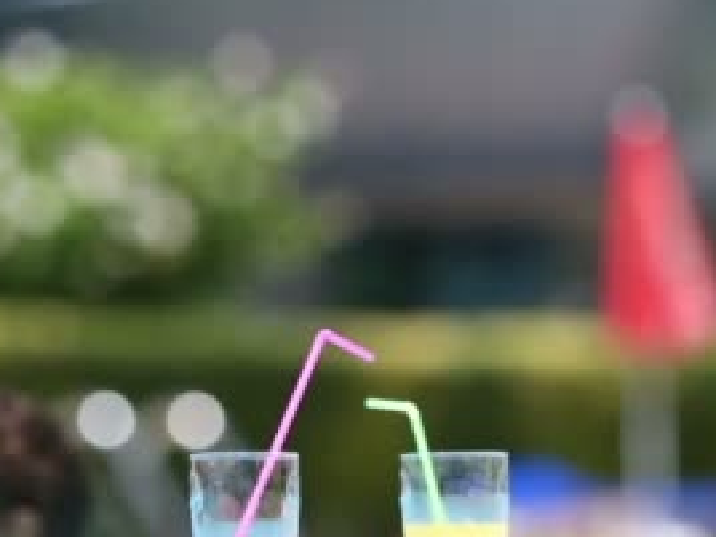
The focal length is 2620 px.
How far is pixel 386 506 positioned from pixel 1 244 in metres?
3.03

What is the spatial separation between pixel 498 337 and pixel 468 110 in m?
5.43

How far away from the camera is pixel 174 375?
1574cm

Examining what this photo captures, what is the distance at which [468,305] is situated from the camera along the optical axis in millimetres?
24392

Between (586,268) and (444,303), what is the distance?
1450 mm

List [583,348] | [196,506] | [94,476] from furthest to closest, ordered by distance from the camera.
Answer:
[583,348], [94,476], [196,506]

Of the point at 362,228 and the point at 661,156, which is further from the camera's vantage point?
the point at 362,228

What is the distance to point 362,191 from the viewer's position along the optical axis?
2284 cm

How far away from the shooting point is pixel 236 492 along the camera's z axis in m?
3.86

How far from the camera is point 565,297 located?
24686 millimetres

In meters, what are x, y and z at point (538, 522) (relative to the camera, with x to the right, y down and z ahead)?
(0.93, 1.31, 13.61)

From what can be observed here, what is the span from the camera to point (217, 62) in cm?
2124

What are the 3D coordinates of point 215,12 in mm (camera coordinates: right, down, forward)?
(-1171, -2102, 21476)

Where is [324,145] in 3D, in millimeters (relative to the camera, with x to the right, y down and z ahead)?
(-285, -1048, 22391)

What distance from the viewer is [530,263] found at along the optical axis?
24545mm

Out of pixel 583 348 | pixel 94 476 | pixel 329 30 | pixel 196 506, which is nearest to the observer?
pixel 196 506

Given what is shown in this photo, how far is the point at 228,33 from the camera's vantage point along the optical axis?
848 inches

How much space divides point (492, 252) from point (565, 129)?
263cm

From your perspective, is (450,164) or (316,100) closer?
(316,100)

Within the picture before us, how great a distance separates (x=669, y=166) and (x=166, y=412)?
339cm

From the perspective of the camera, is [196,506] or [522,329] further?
[522,329]

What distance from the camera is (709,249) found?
83.8 feet

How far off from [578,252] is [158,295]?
793 centimetres
